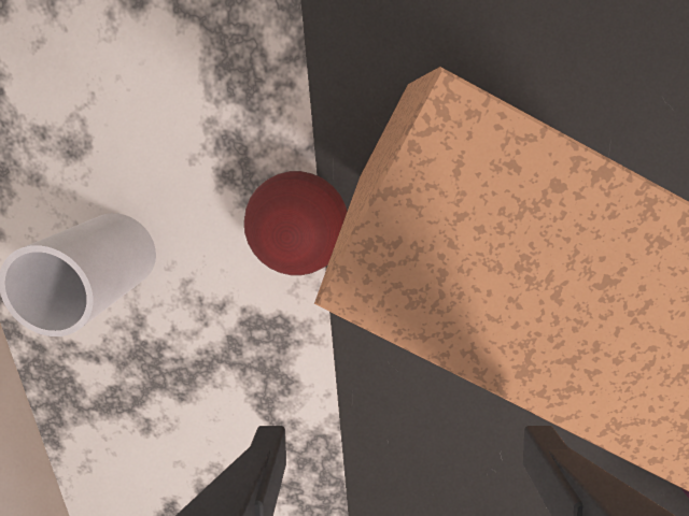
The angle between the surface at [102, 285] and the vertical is 0 degrees.
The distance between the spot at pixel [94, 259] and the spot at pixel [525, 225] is 268 mm.
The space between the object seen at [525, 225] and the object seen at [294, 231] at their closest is 13 mm.
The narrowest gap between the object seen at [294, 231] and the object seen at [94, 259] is 83 mm.
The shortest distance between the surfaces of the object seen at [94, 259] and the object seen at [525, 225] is 159 mm.
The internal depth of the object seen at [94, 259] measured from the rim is 80 mm.
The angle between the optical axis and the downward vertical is 18 degrees.
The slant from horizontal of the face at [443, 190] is 0 degrees.
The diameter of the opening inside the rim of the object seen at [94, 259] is 50 mm.
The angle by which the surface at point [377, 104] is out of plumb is 90 degrees.
